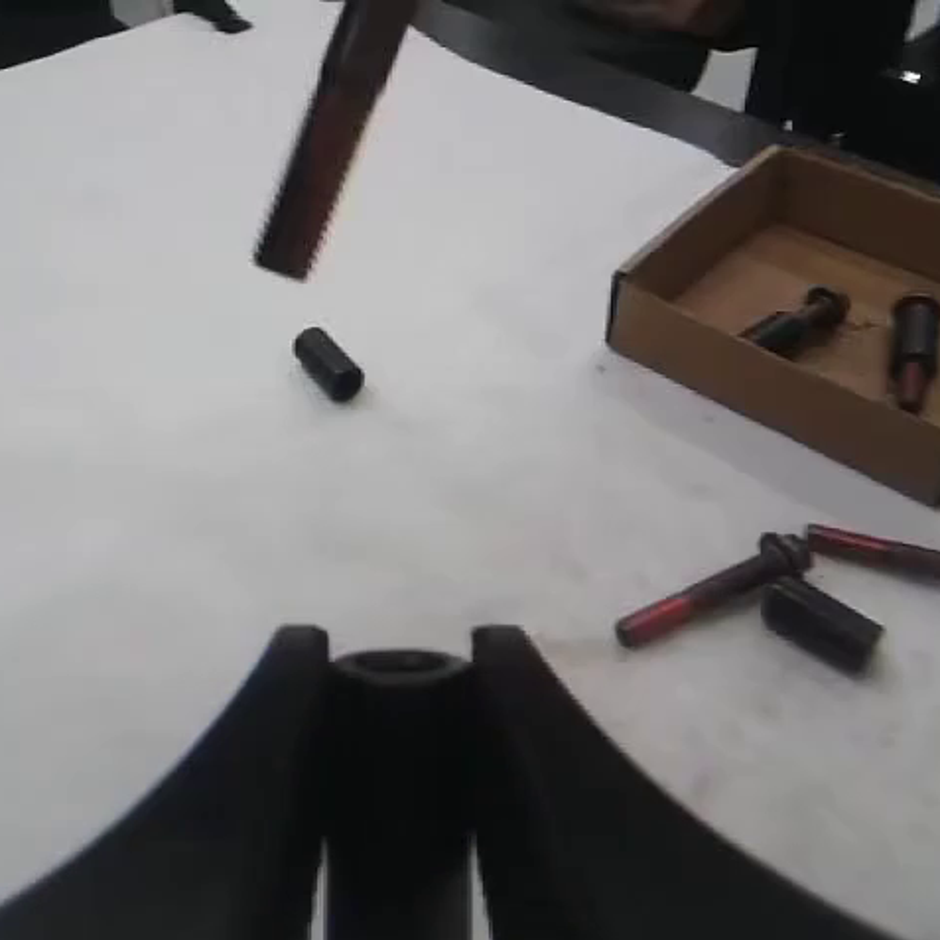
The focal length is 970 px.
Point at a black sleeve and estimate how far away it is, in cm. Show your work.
Location: (399, 789)
Opposite edges: (328, 797), (471, 797)
Size in pixels = 471 - 328 = 143 px
True size ~ 1.6 cm
Depth = focal length * true size / size in pixels = 970 * 1.6 / 143 = 10.9 cm
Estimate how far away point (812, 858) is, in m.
0.277
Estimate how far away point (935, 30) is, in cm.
158.5
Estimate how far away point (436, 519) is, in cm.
37.0
